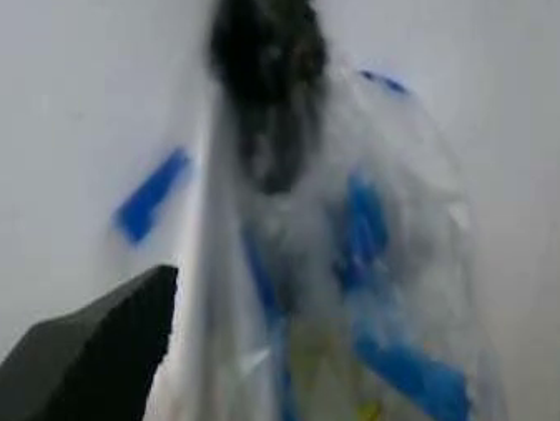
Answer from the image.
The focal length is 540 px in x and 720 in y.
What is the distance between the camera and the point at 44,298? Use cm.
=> 37.8cm.
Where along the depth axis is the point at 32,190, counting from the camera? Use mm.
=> 360mm.
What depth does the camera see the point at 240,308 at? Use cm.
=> 35.3cm.
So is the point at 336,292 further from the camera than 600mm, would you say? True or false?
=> False.
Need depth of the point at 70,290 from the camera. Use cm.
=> 38.5cm.
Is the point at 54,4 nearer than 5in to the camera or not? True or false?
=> False.
